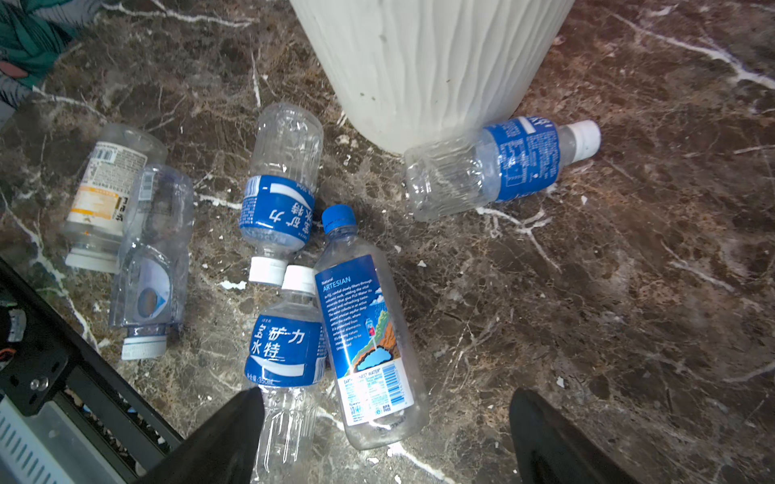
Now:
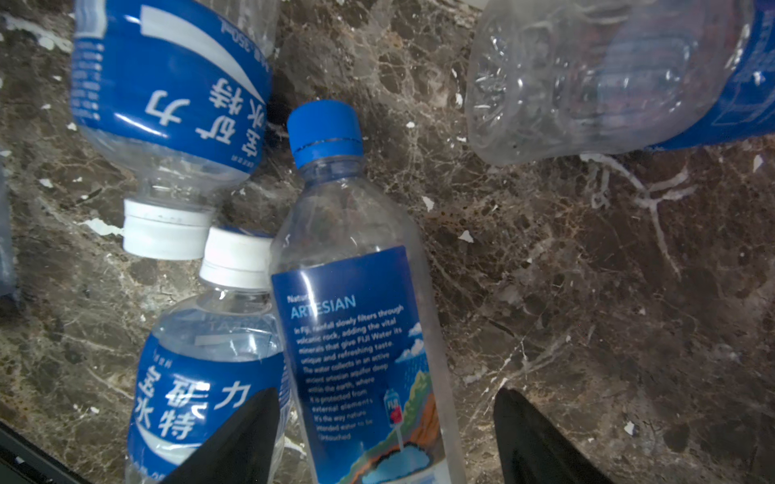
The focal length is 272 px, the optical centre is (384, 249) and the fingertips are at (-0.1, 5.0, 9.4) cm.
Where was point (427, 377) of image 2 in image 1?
[386, 313]
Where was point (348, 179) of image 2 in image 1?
[348, 235]
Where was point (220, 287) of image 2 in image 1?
[291, 291]
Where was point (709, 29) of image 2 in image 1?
[481, 155]
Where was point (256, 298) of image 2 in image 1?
[308, 298]
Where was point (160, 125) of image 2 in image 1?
[273, 222]
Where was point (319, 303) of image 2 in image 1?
[335, 282]
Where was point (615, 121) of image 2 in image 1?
[456, 192]
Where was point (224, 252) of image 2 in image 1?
[294, 274]
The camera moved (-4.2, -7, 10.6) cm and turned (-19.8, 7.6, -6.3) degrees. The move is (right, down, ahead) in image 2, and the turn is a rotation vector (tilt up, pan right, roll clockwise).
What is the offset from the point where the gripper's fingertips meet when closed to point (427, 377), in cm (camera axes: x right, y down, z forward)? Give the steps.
Match in image 1: (386, 313)
Lens distortion: small
With the camera's turn undone = (386, 313) rotated by (19.8, -7.6, 6.3) degrees = (348, 216)
Shift in y = 216 - 377 = -161 px
Pixels from centre = 216 - 249 = -33 px
Depth = (focal length × move down - pixels from centre × move ahead) / shift = (272 × (-7) - (-33) × 10.6) / (-161) = (-1904 - (-349.8)) / (-161) = -1554.2 / (-161) = 9.7 cm
Right of the camera ≈ 1.5 cm
Down from the camera ≈ 4.2 cm
From the fingertips = (right, down, depth) - fingertips = (1.5, 4.2, 9.7) - (-0.1, 5.0, 9.4) = (1.6, -0.8, 0.3) cm
Between the fingers? maybe
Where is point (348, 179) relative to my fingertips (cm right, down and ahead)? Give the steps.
Match in image 1: (348, 235)
Lens distortion: small
With the camera's turn undone = (348, 235) rotated by (19.8, -7.6, 6.3) degrees = (313, 126)
Shift in y = 126 - 179 = -53 px
Pixels from centre = 126 - 249 = -123 px
Depth = (focal length × move down - pixels from centre × move ahead) / shift = (272 × (-7) - (-123) × 10.6) / (-53) = (-1904 - (-1303.8)) / (-53) = -600.2 / (-53) = 11.3 cm
Right of the camera ≈ -1.5 cm
Down from the camera ≈ -2.7 cm
From the fingertips = (right, down, depth) - fingertips = (-1.5, -2.7, 11.3) - (-0.1, 5.0, 9.4) = (-1.4, -7.7, 1.9) cm
Between the fingers? no
